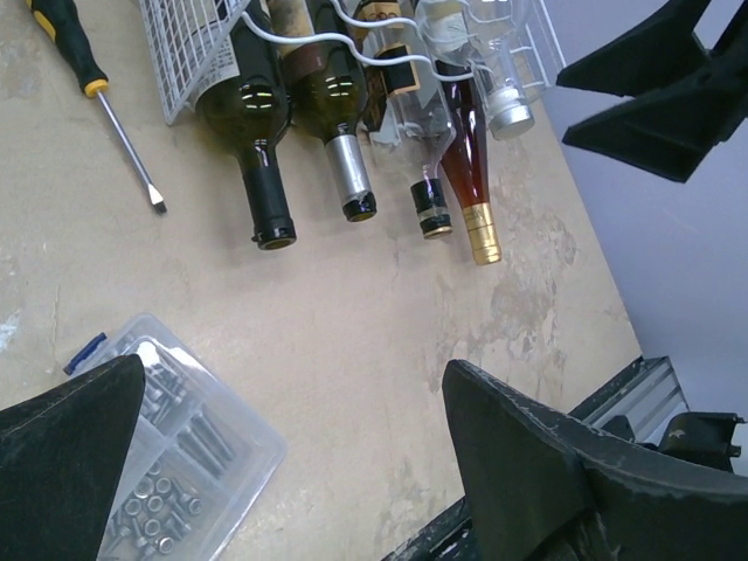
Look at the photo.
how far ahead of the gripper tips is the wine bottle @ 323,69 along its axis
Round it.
33 cm forward.
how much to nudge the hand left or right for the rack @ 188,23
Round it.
8 cm left, approximately.
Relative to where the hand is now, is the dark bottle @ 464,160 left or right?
Right.
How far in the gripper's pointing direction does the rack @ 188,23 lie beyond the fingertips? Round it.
Roughly 29 cm ahead of the tips.
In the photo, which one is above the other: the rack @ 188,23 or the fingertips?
The rack @ 188,23 appears above the fingertips in the photo.
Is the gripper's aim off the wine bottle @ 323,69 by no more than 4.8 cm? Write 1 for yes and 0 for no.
0
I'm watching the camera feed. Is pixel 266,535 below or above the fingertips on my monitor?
Pixel 266,535 appears below the fingertips in the camera image.
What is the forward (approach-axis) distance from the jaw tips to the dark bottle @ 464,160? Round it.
37 cm in the pointing direction.
